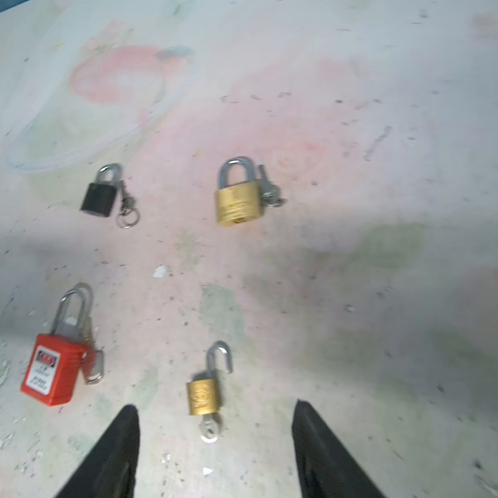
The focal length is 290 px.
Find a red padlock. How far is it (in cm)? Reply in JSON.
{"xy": [63, 352], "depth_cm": 23.5}
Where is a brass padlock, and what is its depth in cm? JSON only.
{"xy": [237, 198], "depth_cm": 22.5}
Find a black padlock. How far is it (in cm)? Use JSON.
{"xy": [100, 196], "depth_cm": 27.9}
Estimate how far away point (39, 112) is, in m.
0.378
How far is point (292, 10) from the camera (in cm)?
26.6
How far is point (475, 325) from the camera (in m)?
0.160
